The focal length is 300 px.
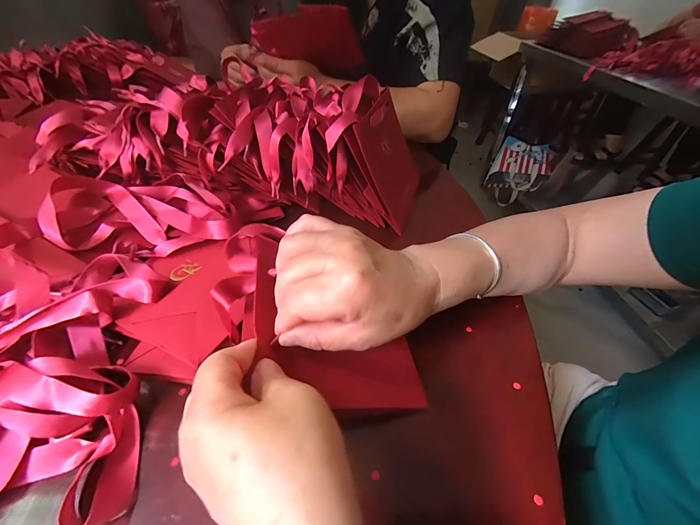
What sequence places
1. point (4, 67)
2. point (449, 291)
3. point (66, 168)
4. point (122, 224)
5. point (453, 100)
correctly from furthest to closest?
point (4, 67), point (453, 100), point (66, 168), point (122, 224), point (449, 291)

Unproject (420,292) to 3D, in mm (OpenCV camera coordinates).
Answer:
(47, 20, 200)

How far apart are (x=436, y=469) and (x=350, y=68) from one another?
0.574 m

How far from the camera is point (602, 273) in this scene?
0.918ft

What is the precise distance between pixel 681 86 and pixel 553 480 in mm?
1742

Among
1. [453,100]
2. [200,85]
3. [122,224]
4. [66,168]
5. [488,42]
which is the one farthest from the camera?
[488,42]

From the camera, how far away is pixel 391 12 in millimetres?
610

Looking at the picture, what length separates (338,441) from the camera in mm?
131

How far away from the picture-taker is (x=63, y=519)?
169 millimetres

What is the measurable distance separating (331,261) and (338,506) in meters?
0.113

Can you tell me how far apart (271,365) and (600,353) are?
163.5 cm

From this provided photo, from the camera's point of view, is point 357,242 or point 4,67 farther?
point 4,67

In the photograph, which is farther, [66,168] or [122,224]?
[66,168]

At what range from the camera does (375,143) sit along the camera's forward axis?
0.355m

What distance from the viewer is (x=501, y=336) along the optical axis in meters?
0.274

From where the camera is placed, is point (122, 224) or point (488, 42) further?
point (488, 42)

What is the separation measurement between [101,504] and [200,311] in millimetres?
127

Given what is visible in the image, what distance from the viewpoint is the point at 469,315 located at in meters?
0.288

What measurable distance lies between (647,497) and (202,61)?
152.7cm

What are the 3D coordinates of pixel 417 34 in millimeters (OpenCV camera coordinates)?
(123, -414, 550)

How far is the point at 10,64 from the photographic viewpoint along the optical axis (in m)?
0.619

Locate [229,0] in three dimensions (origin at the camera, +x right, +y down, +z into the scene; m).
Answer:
(-0.414, -0.898, 1.039)

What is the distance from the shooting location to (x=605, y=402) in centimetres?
37.6
